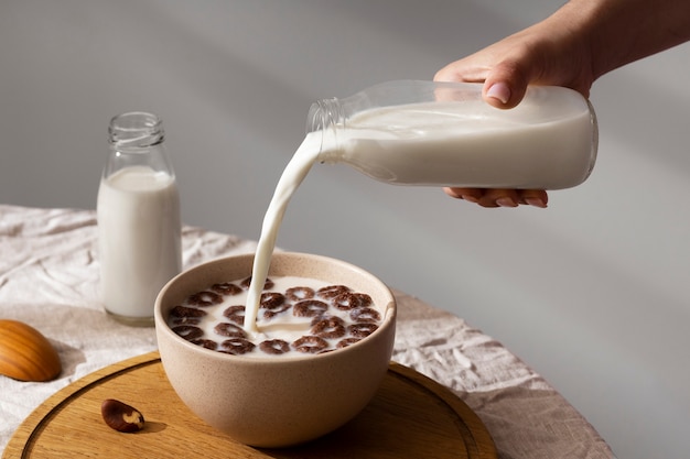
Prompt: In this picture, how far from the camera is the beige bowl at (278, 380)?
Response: approx. 0.822 m

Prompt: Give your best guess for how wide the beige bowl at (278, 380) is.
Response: approx. 0.132 m

